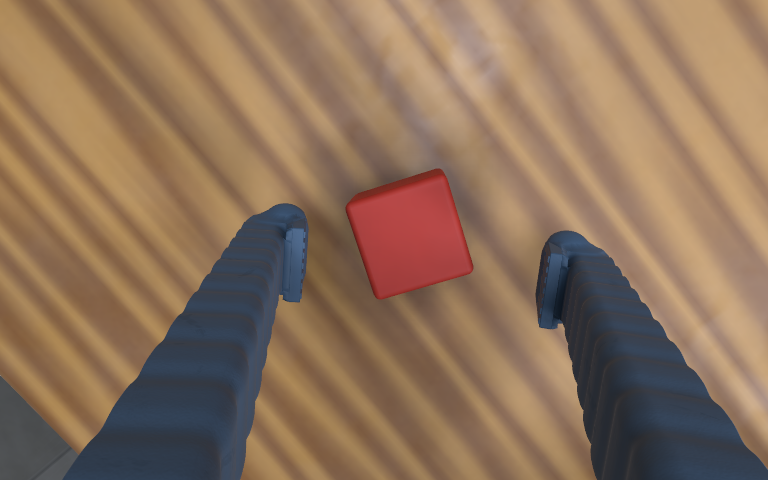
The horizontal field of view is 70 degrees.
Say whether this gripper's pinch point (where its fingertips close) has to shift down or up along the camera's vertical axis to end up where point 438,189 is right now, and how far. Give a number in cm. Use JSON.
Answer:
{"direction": "up", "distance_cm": 4.0}

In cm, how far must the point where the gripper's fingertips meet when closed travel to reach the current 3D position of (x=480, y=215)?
7.3

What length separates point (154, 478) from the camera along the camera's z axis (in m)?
0.082

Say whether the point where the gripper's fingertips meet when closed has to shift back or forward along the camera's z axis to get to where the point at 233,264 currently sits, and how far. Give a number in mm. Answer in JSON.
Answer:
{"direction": "back", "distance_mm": 102}

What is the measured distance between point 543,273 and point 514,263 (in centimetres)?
8.1

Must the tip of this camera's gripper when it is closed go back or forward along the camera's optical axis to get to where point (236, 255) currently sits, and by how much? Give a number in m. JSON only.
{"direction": "back", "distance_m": 0.087}

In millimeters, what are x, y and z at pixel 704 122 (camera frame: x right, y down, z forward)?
(195, -71, 336)

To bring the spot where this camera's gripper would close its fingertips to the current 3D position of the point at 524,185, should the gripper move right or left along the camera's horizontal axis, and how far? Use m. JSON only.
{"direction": "right", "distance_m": 0.068}

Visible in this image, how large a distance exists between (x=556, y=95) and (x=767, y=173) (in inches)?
5.45

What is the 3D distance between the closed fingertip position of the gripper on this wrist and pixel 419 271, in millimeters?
14

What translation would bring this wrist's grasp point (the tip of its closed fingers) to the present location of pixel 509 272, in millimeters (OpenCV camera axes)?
(61, 9, 60)

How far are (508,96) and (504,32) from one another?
0.038m

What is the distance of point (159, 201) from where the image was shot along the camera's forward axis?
36.8cm

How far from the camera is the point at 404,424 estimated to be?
38.9 cm

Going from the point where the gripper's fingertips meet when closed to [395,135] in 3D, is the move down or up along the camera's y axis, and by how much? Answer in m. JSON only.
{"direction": "up", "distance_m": 0.078}

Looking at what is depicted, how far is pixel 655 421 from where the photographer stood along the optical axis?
0.374ft

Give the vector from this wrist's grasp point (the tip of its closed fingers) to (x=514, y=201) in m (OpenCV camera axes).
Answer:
(0.063, -0.036, 0.051)

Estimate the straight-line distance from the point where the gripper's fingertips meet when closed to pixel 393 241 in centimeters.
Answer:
2.1

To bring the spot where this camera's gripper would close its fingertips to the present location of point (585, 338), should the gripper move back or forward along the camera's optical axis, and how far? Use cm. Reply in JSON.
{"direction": "back", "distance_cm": 11.8}

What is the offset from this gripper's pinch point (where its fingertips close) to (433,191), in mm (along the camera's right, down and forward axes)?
(7, -39, 3)
